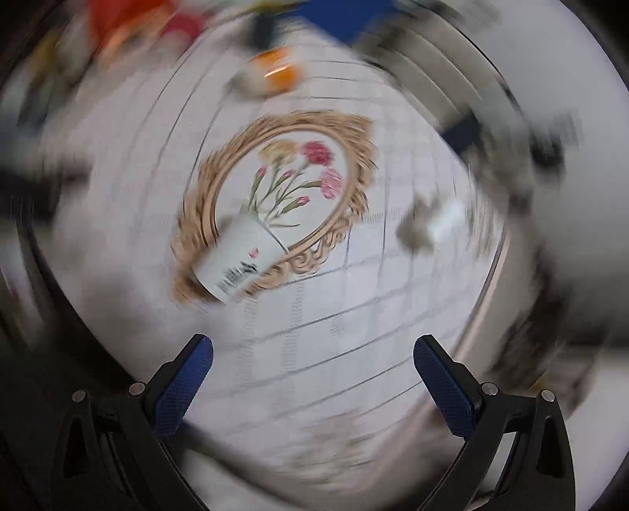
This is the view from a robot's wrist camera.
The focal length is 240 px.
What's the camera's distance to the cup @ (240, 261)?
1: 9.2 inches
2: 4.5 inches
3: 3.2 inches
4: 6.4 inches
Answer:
1
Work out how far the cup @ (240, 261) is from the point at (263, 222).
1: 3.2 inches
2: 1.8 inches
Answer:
1
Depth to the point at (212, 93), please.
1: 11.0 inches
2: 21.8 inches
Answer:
1
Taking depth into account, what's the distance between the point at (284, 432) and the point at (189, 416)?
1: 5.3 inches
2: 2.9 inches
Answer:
1
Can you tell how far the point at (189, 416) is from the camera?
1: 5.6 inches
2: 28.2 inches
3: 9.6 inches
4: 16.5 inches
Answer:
3
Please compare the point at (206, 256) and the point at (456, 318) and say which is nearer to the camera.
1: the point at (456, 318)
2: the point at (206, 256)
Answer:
2
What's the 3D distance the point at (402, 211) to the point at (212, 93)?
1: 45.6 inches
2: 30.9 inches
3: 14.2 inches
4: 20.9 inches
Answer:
3
